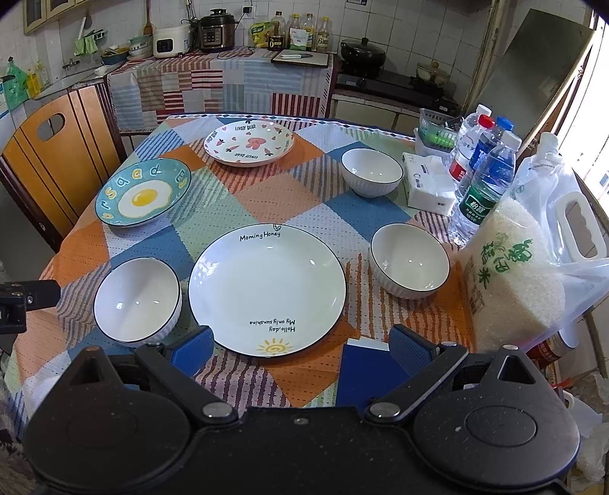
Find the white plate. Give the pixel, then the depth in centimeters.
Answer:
[267,289], 37.6 centimeters

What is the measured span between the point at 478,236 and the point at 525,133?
67.7 cm

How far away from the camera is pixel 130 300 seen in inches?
12.98

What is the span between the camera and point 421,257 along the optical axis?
395 millimetres

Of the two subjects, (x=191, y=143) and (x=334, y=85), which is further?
(x=334, y=85)

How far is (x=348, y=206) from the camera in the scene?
0.501m

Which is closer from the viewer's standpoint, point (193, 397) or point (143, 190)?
point (193, 397)

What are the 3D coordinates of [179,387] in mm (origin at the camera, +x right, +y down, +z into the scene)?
(-32, 32, 65)

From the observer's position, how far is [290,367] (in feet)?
1.034

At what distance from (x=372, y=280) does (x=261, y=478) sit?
38.3cm

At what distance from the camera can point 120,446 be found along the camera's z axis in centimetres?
3.9

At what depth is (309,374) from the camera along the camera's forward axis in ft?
1.030

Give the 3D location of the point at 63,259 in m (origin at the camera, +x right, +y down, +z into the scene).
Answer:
(-0.421, -0.011, 0.377)

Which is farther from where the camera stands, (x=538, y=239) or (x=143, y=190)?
(x=143, y=190)

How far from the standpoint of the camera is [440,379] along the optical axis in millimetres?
67

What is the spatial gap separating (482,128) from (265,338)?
0.515 meters

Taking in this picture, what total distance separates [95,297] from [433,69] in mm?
1758

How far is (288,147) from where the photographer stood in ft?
1.857
